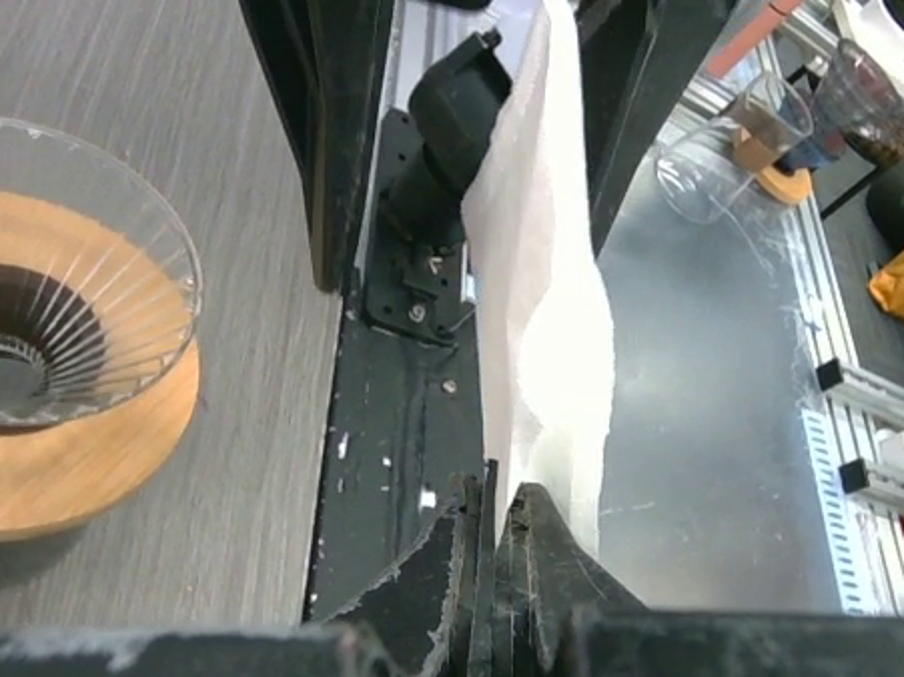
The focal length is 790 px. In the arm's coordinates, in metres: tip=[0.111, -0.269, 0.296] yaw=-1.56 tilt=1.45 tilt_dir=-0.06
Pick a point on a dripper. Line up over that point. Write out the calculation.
Dripper: at (23, 243)
Where the gripper would land: (497, 493)
Error right in the image ≈ -0.104 m
Error up in the image ≈ 0.113 m
Image right, in the arm's axes = (cos(yaw), sin(yaw)) = (cos(-1.56), sin(-1.56)) = (0.011, -1.000)
Image up, in the arm's axes = (-sin(yaw), cos(yaw)) = (1.000, 0.011)
Move = error right * image right + error up * image up = -0.104 * (0.011, -1.000) + 0.113 * (1.000, 0.011) = (0.112, 0.105) m
Target = tip + move = (0.111, -0.269) + (0.112, 0.105) = (0.223, -0.164) m
Length of the move = sqrt(0.112^2 + 0.105^2) = 0.154 m
Lined up before the move (within 0.02 m)? 0.154 >= 0.02, so no
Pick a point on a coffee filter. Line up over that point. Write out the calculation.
Coffee filter: at (544, 313)
Where the gripper would land: (497, 493)
Error right in the image ≈ -0.010 m, after correcting for the viewing angle (in raw pixels, the point is right of the landing spot)
Error up in the image ≈ 0.018 m
Image right, in the arm's axes = (cos(yaw), sin(yaw)) = (cos(-1.56), sin(-1.56)) = (0.011, -1.000)
Image up, in the arm's axes = (-sin(yaw), cos(yaw)) = (1.000, 0.011)
Move = error right * image right + error up * image up = -0.010 * (0.011, -1.000) + 0.018 * (1.000, 0.011) = (0.018, 0.010) m
Target = tip + move = (0.111, -0.269) + (0.018, 0.010) = (0.129, -0.259) m
Length of the move = sqrt(0.018^2 + 0.010^2) = 0.021 m
Lined up before the move (within 0.02 m)? 0.021 >= 0.02, so no
